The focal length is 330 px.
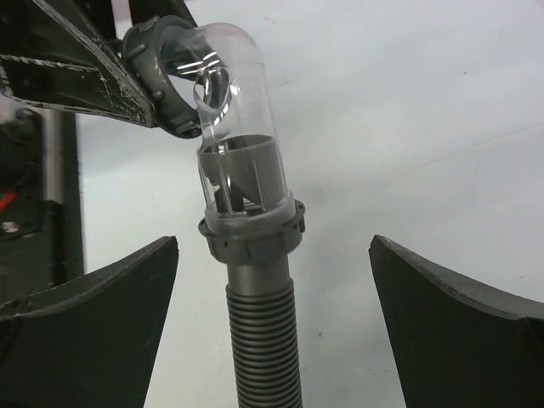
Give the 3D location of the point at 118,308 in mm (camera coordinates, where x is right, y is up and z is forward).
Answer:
(-45, -29, 95)

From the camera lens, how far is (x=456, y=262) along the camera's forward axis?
0.357m

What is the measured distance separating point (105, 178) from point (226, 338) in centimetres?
27.5

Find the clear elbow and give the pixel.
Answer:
[234, 94]

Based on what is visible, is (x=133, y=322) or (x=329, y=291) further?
(x=329, y=291)

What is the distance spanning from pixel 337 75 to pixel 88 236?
0.403m

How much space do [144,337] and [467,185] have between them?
15.44 inches

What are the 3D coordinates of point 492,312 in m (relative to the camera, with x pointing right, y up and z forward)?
(0.045, -0.022, 0.068)

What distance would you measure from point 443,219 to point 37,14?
15.35 inches

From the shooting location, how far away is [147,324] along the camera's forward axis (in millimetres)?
116

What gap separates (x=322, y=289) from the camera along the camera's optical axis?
363 millimetres

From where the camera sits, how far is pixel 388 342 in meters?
0.335

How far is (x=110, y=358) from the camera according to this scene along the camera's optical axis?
0.091m

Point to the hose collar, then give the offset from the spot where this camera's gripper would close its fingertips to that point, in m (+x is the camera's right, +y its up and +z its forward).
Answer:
(251, 231), offset (-0.013, 0.003, 0.037)

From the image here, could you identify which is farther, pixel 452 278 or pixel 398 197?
pixel 398 197

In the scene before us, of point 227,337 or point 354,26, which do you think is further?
point 354,26

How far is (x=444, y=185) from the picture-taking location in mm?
391

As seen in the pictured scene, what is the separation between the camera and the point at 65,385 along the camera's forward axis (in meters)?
0.073

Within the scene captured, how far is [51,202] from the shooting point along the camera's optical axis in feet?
1.433
